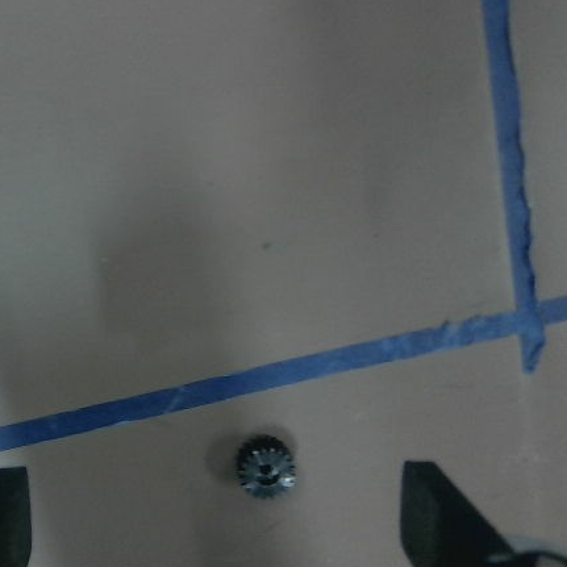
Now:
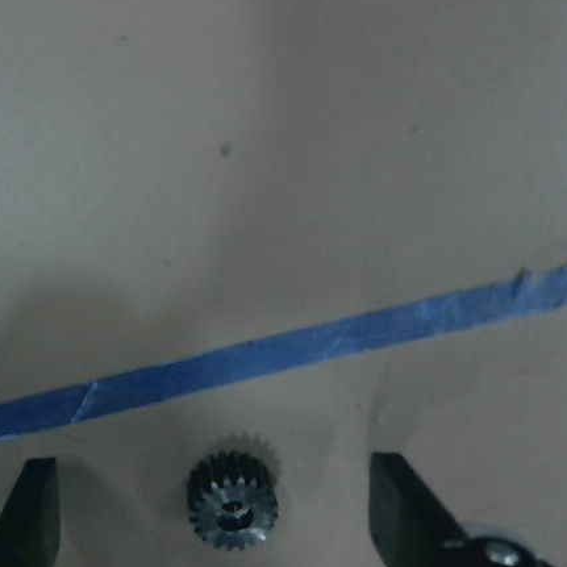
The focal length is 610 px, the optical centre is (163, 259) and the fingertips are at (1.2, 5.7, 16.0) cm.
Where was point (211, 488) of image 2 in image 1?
[253, 455]
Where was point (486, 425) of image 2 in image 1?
[428, 422]
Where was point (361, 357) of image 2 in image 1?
[347, 374]
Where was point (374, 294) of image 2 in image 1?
[355, 333]
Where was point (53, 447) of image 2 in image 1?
[152, 429]
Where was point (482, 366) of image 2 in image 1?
[423, 382]
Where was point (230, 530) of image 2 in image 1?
[265, 485]
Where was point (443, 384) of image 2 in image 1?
[400, 393]
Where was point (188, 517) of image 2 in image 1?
[238, 475]
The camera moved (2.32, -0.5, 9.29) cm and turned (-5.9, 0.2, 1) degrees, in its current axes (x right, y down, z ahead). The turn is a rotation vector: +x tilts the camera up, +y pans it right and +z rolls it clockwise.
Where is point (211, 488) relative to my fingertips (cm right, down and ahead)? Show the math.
Match in image 1: (253, 455)
Lens distortion: small
Without the rotation = (253, 455) rotated by (5.9, -0.2, -1) degrees = (251, 386)
Shift in y = 386 - 488 = -102 px
Pixels from centre = 386 - 259 = 127 px
Depth = (focal length * move down - pixels from centre * move ahead) / shift = (610 * (-0.5) - 127 * 9.29) / (-102) = (-305 - 1179.83) / (-102) = -1484.83 / (-102) = 14.6 cm
Right of the camera = (x - centre x) * depth / focal length = (211 - 163) * 14.6 / 610 = 1.1 cm
Down from the camera = (y - centre y) * depth / focal length = (488 - 259) * 14.6 / 610 = 5.5 cm
Offset = (right, down, depth) - fingertips = (1.1, 5.5, 14.6) - (1.2, 5.7, 16.0) = (-0.1, -0.2, -1.4) cm
Would closing now pinch that exact spot? yes
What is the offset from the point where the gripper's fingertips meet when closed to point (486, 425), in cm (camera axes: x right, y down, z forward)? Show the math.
Match in image 1: (428, 422)
Lens distortion: small
Without the rotation = (428, 422) rotated by (5.9, -0.2, -1) degrees = (422, 352)
Shift in y = 352 - 425 = -73 px
Pixels from centre = 352 - 259 = 93 px
Depth = (focal length * move down - pixels from centre * move ahead) / shift = (610 * (-0.5) - 93 * 9.29) / (-73) = (-305 - 863.97) / (-73) = -1168.97 / (-73) = 16.0 cm
Right of the camera = (x - centre x) * depth / focal length = (486 - 163) * 16.0 / 610 = 8.5 cm
Down from the camera = (y - centre y) * depth / focal length = (425 - 259) * 16.0 / 610 = 4.4 cm
Offset = (right, down, depth) - fingertips = (8.5, 4.4, 16.0) - (1.2, 5.7, 16.0) = (7.3, -1.3, 0.0) cm
Would closing now pinch that exact spot? no
